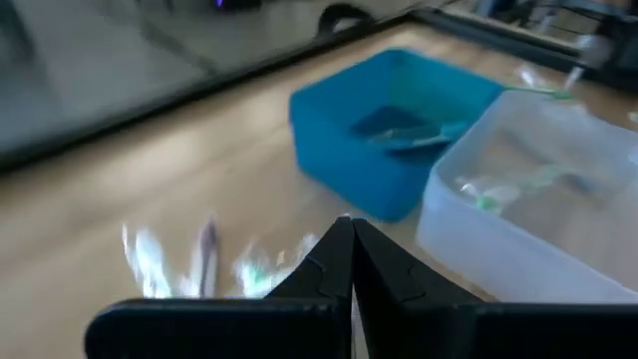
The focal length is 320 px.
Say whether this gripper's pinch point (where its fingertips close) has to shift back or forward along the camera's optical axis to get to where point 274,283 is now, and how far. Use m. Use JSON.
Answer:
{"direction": "forward", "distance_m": 0.059}

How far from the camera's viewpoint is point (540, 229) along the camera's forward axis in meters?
0.27

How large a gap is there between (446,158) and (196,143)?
226 millimetres

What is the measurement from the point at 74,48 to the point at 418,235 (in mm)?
2696

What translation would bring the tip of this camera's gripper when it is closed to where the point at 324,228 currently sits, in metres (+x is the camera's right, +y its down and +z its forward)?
(-0.008, 0.017, 0.140)

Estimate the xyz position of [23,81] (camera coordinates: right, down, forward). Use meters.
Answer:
(-1.647, -0.560, 1.771)

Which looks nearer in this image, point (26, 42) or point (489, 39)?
point (489, 39)

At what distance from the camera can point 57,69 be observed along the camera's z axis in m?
1.89

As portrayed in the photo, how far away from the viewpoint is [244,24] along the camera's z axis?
278.7cm

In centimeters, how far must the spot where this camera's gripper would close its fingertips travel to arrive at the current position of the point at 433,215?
11.9

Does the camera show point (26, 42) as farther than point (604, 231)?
Yes

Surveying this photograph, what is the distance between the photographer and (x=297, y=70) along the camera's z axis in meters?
0.45

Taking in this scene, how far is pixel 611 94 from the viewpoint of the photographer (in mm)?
495

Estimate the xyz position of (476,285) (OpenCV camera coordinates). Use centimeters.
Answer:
(10.7, 7.1, 22.2)

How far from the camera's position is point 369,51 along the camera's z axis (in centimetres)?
52.9

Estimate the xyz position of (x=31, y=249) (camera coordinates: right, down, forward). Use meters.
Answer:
(-0.192, 0.045, 0.212)

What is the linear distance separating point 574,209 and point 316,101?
249 mm

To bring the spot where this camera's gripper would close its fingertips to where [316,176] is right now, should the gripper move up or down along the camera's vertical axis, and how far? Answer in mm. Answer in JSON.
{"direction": "up", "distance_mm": 25}

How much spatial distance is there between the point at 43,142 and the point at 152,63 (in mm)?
2111

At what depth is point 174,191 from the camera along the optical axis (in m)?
0.26

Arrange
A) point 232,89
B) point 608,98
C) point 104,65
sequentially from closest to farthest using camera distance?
1. point 232,89
2. point 608,98
3. point 104,65

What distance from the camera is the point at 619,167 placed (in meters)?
0.27

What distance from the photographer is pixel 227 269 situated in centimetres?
21.4

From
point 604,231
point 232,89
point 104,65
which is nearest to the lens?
point 604,231

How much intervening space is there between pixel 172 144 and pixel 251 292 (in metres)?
0.20

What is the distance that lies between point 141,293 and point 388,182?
0.570 ft

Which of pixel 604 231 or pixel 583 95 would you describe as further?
pixel 583 95
